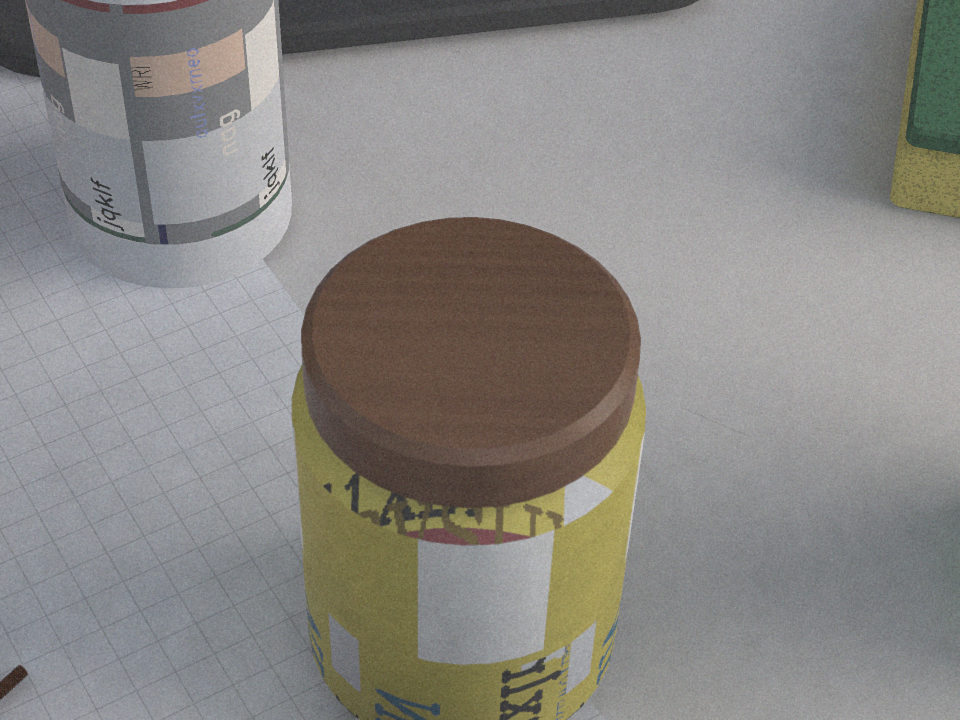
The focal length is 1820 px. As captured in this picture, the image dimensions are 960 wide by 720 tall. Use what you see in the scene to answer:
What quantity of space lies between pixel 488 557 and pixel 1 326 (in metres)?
0.179

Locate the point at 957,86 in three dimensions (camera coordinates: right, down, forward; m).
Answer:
(0.123, -0.070, 0.469)

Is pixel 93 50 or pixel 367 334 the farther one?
pixel 93 50

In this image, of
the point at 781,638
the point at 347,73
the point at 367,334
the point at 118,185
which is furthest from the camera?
the point at 347,73

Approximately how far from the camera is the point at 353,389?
302 millimetres

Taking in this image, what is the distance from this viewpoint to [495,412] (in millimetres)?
299

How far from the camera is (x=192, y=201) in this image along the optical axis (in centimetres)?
42.8

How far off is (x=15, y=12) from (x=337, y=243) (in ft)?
0.396

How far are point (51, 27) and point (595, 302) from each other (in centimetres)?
15.3

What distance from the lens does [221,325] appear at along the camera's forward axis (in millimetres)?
440

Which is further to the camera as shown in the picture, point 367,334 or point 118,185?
point 118,185

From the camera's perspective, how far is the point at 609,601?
34.5 cm

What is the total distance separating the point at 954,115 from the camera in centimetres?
46.1

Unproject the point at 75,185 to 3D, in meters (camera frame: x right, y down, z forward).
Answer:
(-0.097, -0.042, 0.435)

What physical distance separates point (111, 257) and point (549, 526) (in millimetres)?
179

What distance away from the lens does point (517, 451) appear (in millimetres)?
295

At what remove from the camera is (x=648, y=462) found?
418 mm

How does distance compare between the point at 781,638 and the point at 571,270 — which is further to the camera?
the point at 781,638

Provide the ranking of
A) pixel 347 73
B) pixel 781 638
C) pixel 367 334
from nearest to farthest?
pixel 367 334
pixel 781 638
pixel 347 73

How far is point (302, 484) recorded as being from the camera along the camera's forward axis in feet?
1.070

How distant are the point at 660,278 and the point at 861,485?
0.077m

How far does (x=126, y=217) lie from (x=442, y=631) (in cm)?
15.5

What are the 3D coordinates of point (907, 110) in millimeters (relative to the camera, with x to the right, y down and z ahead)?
(112, -65, 476)
